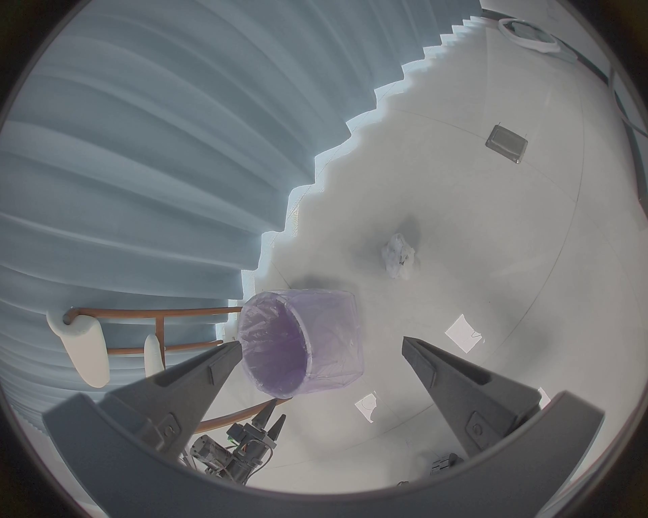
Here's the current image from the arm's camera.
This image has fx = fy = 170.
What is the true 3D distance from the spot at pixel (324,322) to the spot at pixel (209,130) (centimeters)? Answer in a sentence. The real-world distance between the spot at pixel (324,322) and the spot at pixel (209,130) is approximately 57.3 cm.
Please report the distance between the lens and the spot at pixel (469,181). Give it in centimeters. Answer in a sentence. Relative to the camera, the spot at pixel (469,181) sits at a depth of 37.6 cm.
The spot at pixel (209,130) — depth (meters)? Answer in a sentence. The spot at pixel (209,130) is at a depth of 0.358 m.
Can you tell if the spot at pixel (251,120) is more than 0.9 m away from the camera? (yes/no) No
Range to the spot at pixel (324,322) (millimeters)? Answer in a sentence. From the viewpoint of this photo, the spot at pixel (324,322) is 340 mm away.
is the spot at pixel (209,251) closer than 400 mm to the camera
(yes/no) No
